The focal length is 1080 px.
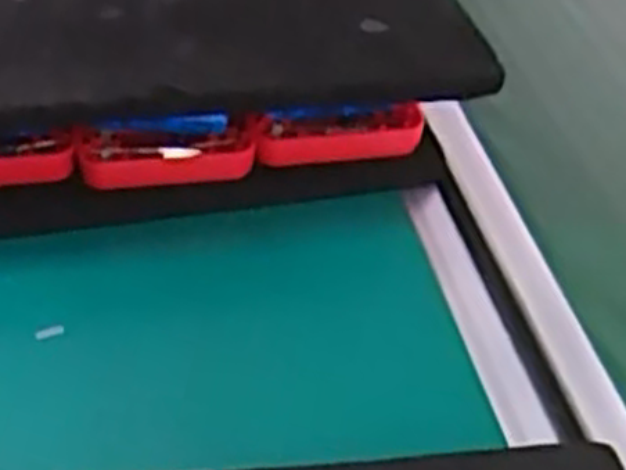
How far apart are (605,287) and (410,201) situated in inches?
2.94

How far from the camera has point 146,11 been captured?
1.241 ft

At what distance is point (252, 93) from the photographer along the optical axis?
1.133 feet

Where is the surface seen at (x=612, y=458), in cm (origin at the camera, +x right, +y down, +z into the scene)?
(8.1, 6.0, 30.4)

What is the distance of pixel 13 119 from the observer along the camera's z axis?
13.20 inches

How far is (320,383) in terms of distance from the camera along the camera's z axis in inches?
15.57

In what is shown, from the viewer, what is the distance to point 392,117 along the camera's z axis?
0.387 m

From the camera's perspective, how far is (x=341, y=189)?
39.4cm

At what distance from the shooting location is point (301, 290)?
0.391 meters

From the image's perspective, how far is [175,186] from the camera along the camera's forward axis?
0.372m

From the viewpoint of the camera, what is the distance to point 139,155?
1.200ft

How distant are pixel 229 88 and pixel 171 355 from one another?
0.338ft

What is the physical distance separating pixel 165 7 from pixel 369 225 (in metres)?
0.107

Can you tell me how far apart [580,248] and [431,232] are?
0.056m

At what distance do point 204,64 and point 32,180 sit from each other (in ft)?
0.237

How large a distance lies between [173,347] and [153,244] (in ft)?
0.125

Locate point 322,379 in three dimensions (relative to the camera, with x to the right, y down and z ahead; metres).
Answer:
(0.003, 0.052, 0.395)

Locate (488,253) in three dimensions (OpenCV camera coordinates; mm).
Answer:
(58, 6, 370)
